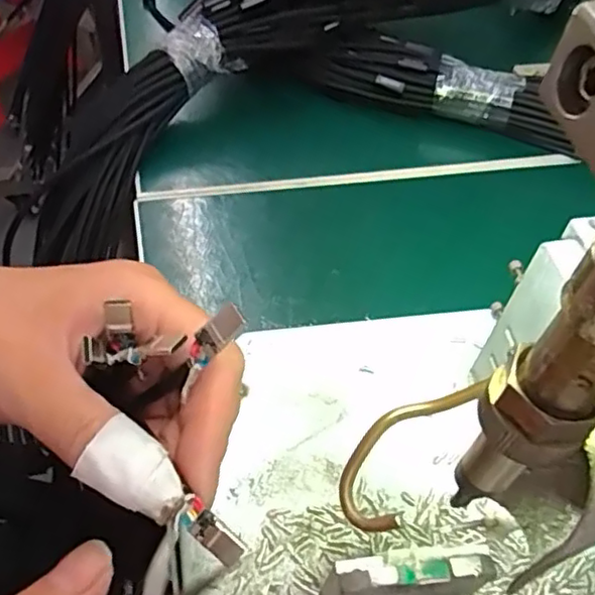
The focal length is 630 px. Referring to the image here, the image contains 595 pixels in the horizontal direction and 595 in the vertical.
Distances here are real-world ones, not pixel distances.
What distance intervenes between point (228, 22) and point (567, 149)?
0.738 ft

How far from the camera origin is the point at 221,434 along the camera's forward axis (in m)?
0.174

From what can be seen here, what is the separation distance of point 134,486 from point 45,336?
0.164ft

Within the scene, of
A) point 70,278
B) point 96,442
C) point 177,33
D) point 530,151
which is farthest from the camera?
point 530,151

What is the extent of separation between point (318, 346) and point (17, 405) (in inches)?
5.78

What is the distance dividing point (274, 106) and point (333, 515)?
0.294 meters

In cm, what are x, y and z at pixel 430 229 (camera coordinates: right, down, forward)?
(7.7, -3.9, 37.1)

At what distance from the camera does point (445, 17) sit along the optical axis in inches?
17.90

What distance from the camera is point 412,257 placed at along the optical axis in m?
0.362

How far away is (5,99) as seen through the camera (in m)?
1.505

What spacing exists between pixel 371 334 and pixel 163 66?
20.6 cm

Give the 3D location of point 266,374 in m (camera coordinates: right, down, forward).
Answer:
(-0.014, 0.034, 0.276)

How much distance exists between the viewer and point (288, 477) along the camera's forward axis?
0.250 metres

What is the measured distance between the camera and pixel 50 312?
0.181 metres

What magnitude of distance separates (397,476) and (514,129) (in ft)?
0.848

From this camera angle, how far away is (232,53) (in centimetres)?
38.5

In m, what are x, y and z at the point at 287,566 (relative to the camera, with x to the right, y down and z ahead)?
(-0.004, 0.098, 0.228)

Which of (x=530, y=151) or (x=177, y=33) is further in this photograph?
(x=530, y=151)

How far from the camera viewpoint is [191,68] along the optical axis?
14.79 inches

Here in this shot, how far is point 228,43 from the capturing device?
1.259ft

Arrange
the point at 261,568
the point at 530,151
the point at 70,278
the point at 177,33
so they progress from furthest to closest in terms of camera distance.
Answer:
the point at 530,151, the point at 177,33, the point at 261,568, the point at 70,278

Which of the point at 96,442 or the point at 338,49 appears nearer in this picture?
the point at 96,442

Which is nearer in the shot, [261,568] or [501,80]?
[261,568]
